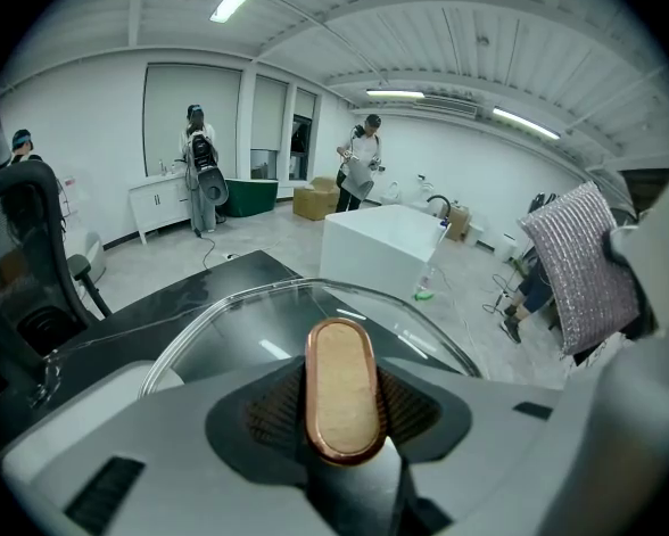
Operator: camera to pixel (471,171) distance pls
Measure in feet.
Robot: 9.2 feet.
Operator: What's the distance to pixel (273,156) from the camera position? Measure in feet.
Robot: 10.4 feet.
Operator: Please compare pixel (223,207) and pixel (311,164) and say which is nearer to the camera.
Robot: Pixel (223,207).
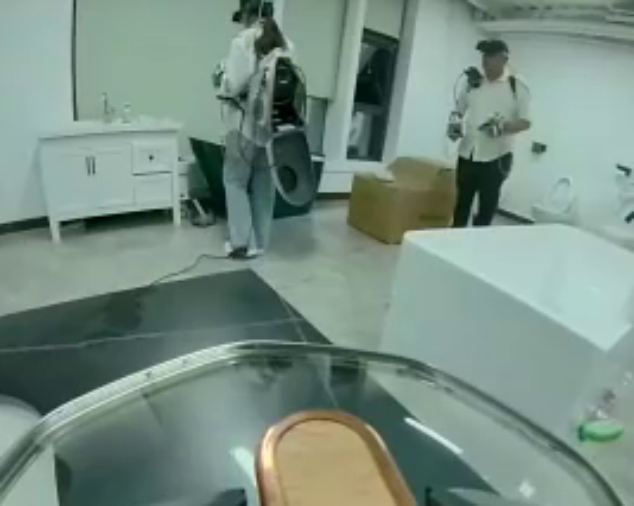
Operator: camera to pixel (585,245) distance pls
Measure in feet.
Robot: 5.2 feet.
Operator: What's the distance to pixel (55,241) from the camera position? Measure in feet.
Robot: 7.4 feet.
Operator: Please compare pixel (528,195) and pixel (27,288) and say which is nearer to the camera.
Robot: Pixel (27,288).
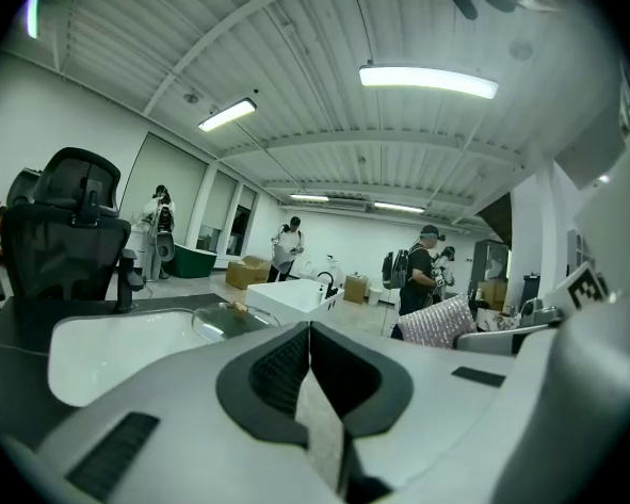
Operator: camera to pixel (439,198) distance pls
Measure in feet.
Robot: 9.2 feet.
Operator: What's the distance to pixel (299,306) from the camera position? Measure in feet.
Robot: 4.5 feet.
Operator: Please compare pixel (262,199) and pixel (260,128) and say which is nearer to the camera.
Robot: Pixel (260,128).
